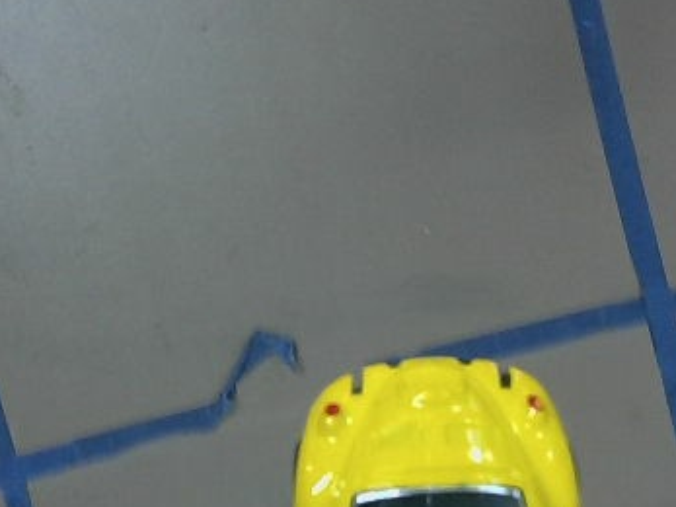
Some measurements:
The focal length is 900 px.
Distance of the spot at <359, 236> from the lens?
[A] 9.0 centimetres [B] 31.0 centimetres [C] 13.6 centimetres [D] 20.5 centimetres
B

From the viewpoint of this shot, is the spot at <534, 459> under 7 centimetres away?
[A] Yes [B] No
B

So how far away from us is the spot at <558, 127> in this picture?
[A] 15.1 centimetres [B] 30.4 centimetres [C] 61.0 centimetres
B

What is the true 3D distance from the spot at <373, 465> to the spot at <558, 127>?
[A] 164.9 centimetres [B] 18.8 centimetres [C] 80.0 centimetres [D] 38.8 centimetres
B

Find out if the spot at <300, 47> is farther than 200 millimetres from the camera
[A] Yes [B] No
A

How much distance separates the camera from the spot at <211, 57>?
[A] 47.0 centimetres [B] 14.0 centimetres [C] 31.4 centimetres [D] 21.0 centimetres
C

